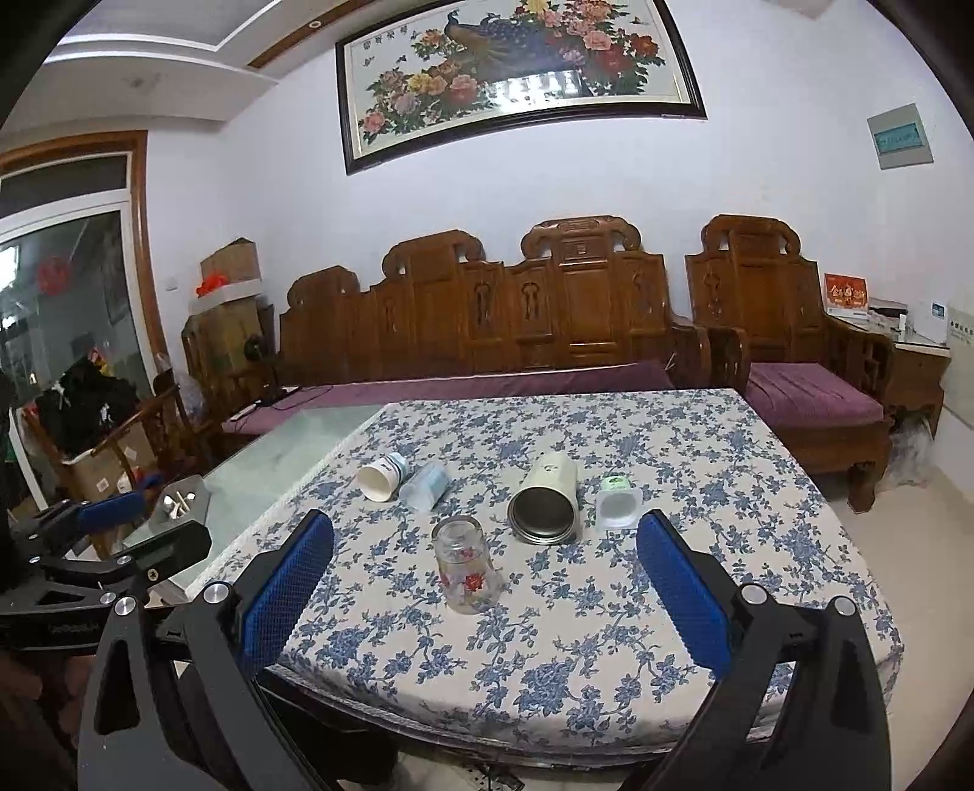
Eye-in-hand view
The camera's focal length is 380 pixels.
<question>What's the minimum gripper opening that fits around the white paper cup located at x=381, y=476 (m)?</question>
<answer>0.094</answer>
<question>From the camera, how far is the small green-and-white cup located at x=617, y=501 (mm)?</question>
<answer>465</answer>
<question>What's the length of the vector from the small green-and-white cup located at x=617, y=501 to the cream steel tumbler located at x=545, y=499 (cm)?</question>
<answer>9.7</answer>
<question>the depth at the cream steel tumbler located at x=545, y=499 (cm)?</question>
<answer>48.4</answer>
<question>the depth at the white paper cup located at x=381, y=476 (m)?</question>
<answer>0.611</answer>
